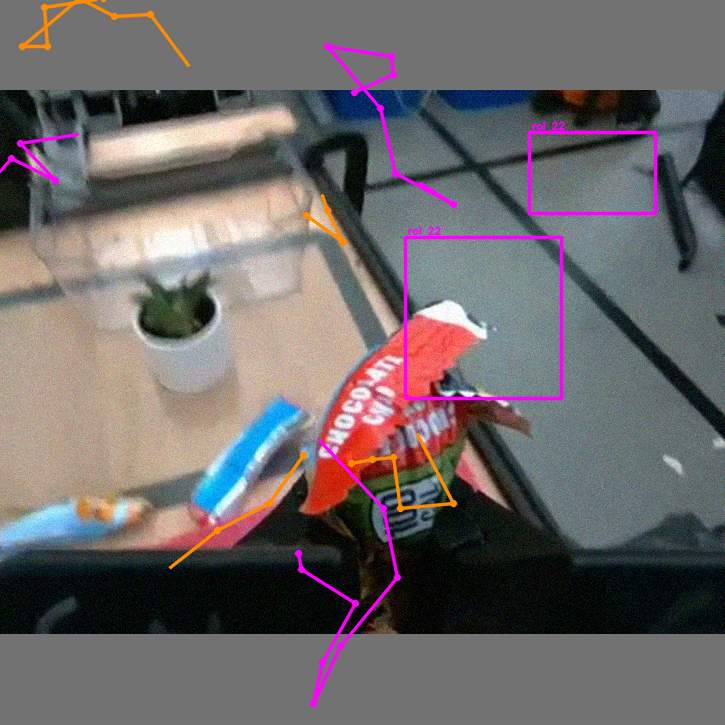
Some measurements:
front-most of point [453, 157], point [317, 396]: point [317, 396]
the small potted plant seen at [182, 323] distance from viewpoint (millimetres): 398
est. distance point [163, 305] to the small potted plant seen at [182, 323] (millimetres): 21
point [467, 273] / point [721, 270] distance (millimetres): 953
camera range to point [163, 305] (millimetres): 396
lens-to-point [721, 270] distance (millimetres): 1923
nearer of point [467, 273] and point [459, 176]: point [467, 273]
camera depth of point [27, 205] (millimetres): 545
